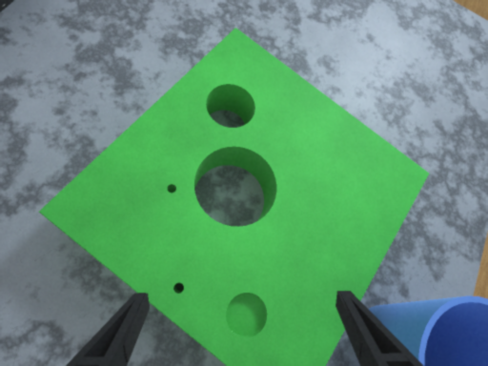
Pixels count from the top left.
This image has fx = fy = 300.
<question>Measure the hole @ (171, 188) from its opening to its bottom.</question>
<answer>0.8 centimetres</answer>
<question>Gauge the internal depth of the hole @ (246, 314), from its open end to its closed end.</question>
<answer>0.6 centimetres</answer>
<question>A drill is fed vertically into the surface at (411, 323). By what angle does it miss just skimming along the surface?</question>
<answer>8°</answer>
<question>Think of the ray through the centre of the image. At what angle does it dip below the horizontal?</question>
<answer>70°</answer>
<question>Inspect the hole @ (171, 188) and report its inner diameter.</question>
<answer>0.6 centimetres</answer>
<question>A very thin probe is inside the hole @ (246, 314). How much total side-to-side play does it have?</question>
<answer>2.4 centimetres</answer>
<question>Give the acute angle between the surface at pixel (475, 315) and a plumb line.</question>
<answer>8°</answer>
